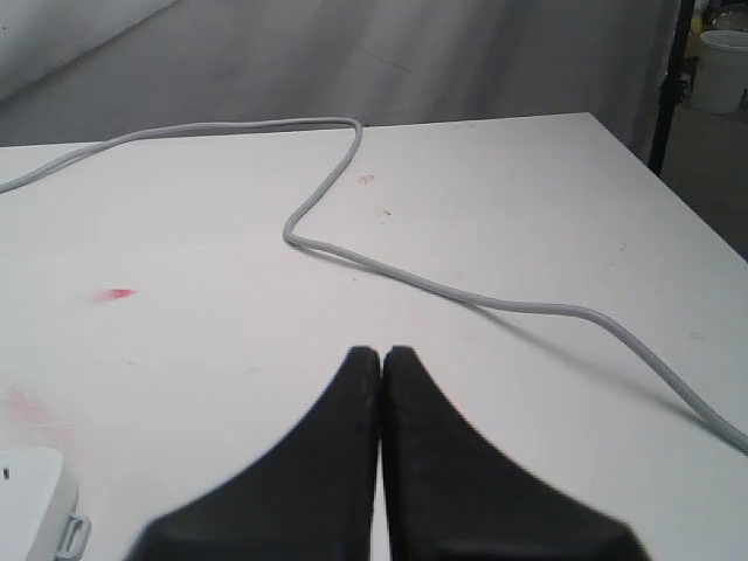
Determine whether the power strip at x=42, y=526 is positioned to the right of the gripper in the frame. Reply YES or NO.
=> NO
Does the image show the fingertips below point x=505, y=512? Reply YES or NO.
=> NO.
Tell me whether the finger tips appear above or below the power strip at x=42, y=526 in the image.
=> The finger tips appear above the power strip at x=42, y=526 in the image.
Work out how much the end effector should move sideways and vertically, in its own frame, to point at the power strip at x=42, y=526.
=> It's 0.145 m to the left and 0.126 m down in the gripper's frame.
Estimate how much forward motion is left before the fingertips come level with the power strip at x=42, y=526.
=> That'd be 0.097 m.
